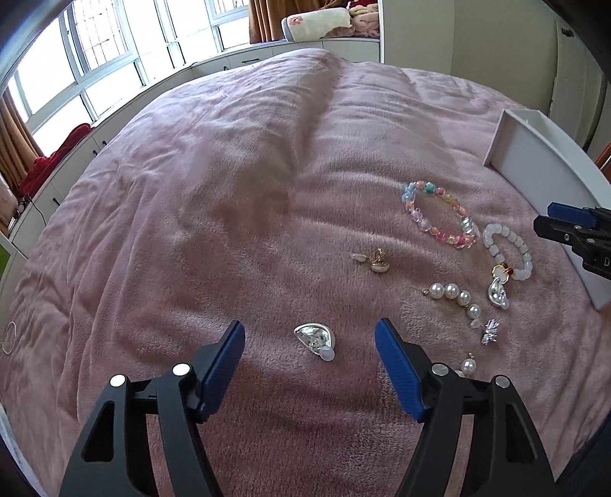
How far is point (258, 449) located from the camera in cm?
10.6

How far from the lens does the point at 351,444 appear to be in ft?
0.344

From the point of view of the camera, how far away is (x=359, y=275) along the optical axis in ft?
0.533

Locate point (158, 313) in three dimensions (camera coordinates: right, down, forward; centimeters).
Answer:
(-10.8, 3.5, 14.2)

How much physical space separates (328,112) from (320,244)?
0.234 metres

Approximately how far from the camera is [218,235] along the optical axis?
6.93 inches

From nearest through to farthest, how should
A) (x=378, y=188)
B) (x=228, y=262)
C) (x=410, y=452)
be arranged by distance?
(x=410, y=452), (x=228, y=262), (x=378, y=188)

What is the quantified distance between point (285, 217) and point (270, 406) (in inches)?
5.85

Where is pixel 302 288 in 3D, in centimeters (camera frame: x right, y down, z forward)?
(-0.4, 1.7, 16.2)

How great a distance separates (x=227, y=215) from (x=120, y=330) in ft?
0.437

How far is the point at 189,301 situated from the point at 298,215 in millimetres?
114

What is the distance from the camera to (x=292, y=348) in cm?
14.0

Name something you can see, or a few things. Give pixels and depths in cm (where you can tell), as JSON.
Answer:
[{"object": "thin white ring", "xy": [8, 337]}, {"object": "silver charm", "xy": [496, 294], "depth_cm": 15.0}, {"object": "silver shell earring", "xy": [316, 338], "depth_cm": 13.8}, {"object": "pink blanket", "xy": [228, 190], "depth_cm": 19.4}, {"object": "crystal stud", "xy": [490, 332], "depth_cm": 13.6}, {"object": "small gold earring", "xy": [376, 260], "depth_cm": 16.6}]

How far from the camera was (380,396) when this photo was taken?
120 millimetres

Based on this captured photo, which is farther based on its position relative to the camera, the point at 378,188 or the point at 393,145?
the point at 393,145

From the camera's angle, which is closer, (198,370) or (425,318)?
(198,370)

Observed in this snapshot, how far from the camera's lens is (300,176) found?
0.737ft

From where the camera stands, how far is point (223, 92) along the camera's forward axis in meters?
0.448
